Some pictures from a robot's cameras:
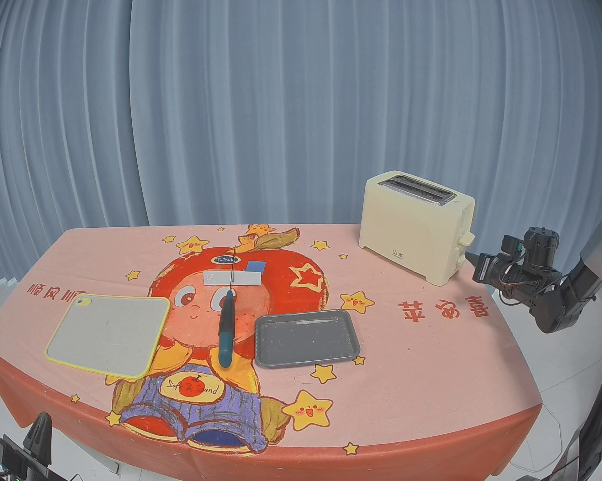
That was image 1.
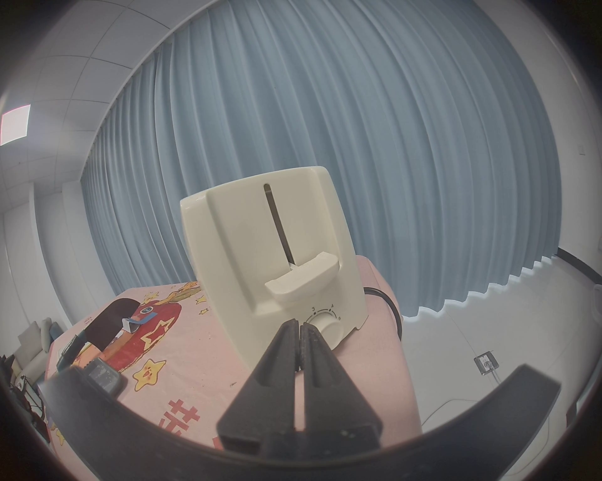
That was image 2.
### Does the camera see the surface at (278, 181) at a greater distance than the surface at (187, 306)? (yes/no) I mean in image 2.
no

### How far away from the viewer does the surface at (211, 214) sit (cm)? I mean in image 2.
approximately 8.1 cm

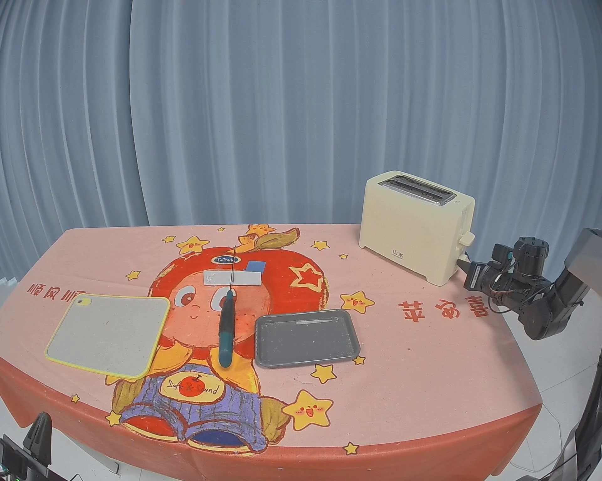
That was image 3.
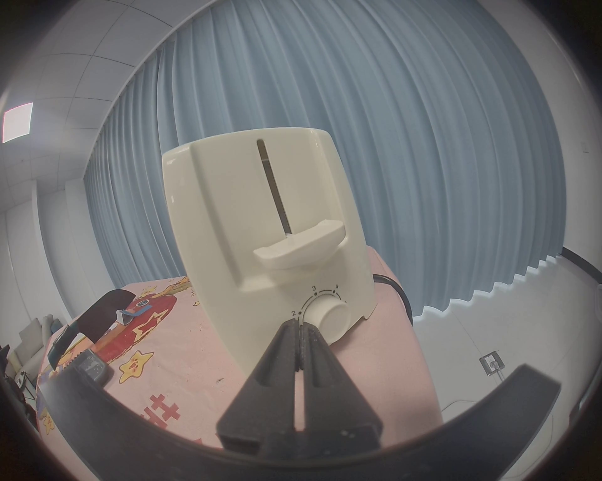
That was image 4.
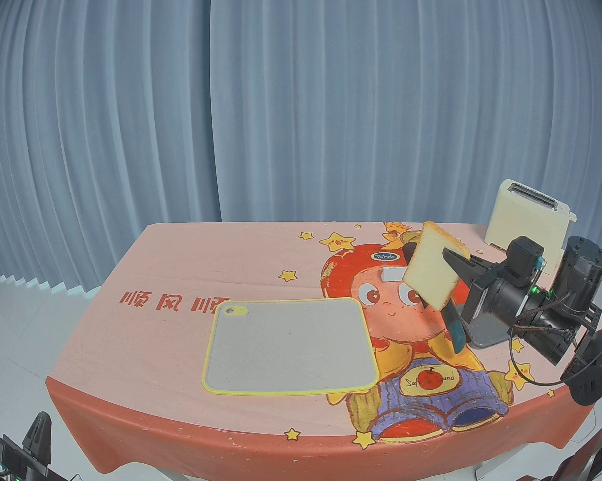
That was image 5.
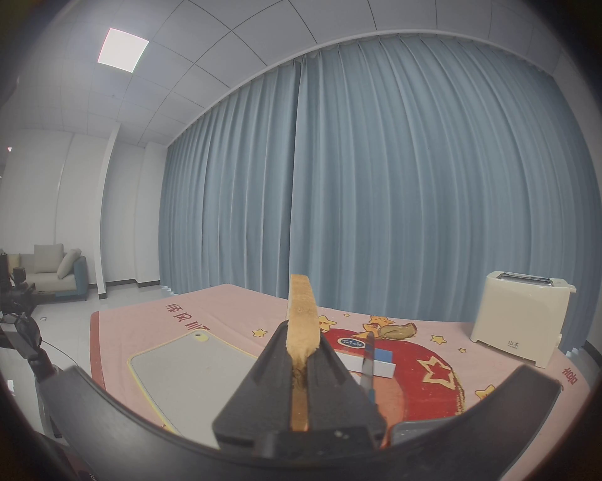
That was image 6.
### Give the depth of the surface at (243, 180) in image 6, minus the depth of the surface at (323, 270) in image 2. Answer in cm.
130.5 cm

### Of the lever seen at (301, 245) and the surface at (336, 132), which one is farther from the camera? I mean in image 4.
the surface at (336, 132)

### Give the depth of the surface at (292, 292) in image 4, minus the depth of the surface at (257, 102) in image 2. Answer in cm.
-57.6 cm

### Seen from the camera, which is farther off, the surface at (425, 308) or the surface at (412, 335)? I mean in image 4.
the surface at (425, 308)

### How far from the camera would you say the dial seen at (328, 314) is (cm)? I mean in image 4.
approximately 8.8 cm

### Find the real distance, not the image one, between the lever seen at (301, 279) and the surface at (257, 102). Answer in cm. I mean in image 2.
approximately 95.2 cm

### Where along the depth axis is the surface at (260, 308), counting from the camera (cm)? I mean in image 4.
approximately 8.1 cm

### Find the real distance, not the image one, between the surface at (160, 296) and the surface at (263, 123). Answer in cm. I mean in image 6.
approximately 287.8 cm

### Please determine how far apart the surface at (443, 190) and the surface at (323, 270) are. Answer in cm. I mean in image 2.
approximately 91.3 cm

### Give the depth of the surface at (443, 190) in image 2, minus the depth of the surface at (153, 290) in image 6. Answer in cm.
-158.5 cm

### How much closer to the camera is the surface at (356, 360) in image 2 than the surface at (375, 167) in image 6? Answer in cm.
75.3 cm

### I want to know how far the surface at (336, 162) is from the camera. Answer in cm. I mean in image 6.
approximately 101.2 cm

